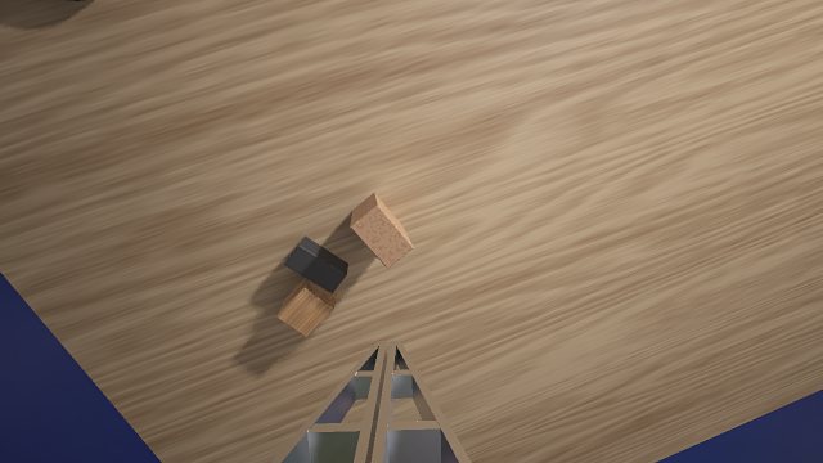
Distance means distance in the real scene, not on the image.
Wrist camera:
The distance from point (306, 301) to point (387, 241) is 4.1 inches.
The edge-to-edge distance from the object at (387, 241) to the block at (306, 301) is 2.8 inches.
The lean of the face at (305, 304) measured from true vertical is 90 deg.
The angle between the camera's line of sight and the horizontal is 72 deg.
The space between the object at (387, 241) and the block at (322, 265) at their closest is 1.6 inches.
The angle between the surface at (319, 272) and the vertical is 90 deg.
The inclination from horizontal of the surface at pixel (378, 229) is 0 deg.
